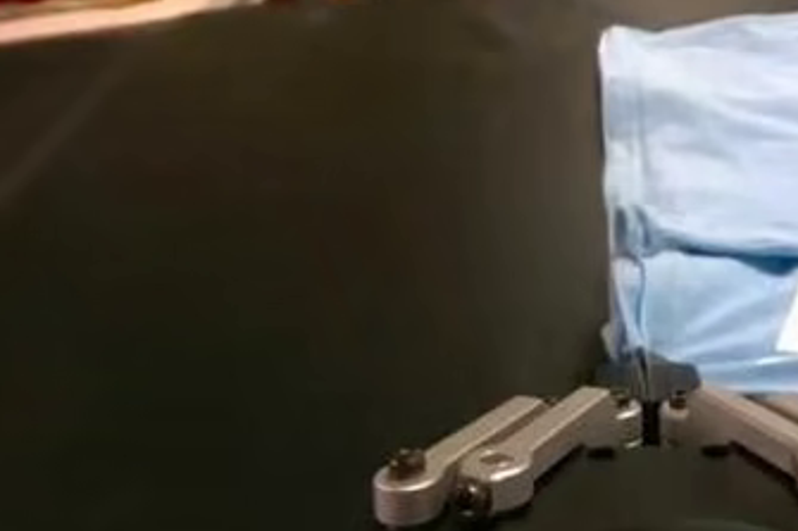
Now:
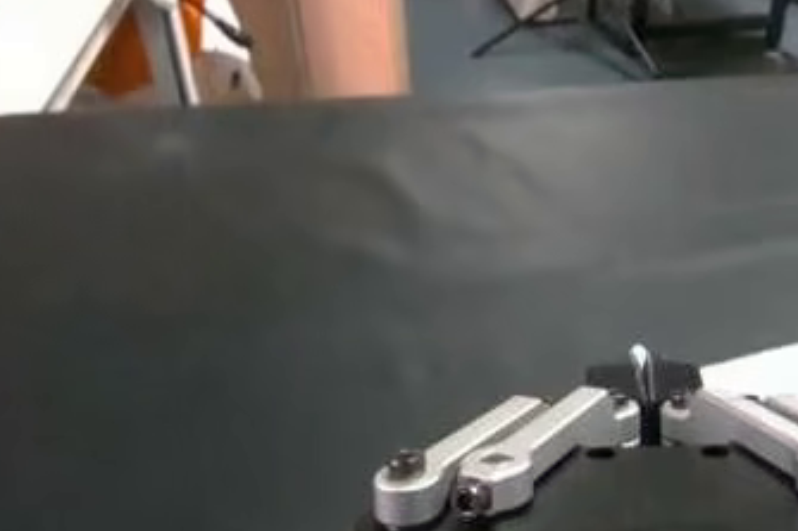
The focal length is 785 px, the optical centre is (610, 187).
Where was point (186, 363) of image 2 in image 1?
[329, 136]
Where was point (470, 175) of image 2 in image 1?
[559, 15]
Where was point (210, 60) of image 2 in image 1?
hidden
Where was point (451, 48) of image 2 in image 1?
hidden
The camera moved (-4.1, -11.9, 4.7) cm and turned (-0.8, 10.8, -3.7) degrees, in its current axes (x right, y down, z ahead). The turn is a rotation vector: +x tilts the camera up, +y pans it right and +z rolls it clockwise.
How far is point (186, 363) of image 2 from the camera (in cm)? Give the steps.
Same point in image 1: (329, 136)
Lens distortion: small
Without the rotation = (329, 136) rotated by (0.8, -10.8, 3.7) degrees = (152, 95)
Parallax in y = 95 - 363 = -268 px
Pixels from centre = 95 - 187 = -92 px
Depth = (focal length × move down - pixels from centre × move ahead) / parallax = (785 × (-11.9) - (-92) × 4.7) / (-268) = (-9341.5 - (-432.4)) / (-268) = -8909.1 / (-268) = 33.2 cm
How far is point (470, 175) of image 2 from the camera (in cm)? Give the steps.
Same point in image 1: (559, 15)
Lens distortion: small
Without the rotation = (559, 15) rotated by (0.8, -10.8, 3.7) degrees = (419, -10)
Parallax in y = -10 - 175 = -185 px
Pixels from centre = -10 - 187 = -197 px
Depth = (focal length × move down - pixels from centre × move ahead) / parallax = (785 × (-11.9) - (-197) × 4.7) / (-185) = (-9341.5 - (-925.9)) / (-185) = -8415.6 / (-185) = 45.5 cm
